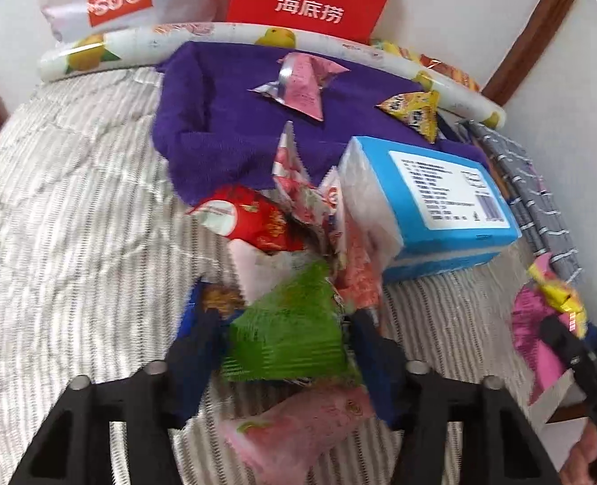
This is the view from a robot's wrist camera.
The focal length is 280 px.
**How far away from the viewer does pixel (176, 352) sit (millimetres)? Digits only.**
79

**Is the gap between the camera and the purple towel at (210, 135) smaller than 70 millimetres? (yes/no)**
No

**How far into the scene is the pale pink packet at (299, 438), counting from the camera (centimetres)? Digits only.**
10.4

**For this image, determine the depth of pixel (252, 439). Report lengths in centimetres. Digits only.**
9.7

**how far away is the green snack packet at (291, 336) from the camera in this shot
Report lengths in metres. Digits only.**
0.098

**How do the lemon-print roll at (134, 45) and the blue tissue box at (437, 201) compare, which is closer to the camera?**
blue tissue box

